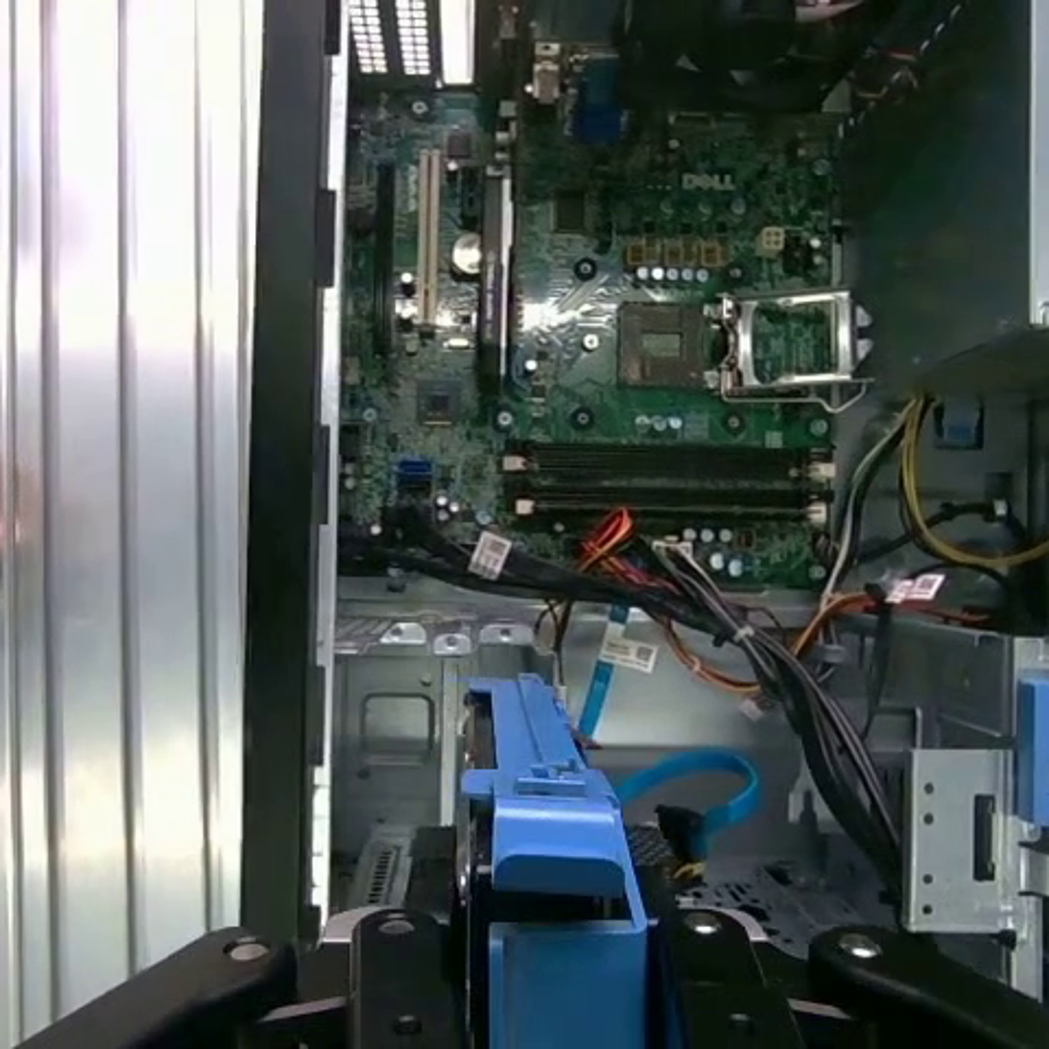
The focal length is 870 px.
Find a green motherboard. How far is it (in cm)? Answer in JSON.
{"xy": [543, 261], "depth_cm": 43.1}
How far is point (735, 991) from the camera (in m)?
0.095
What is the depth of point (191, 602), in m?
0.443
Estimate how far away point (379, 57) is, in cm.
40.8
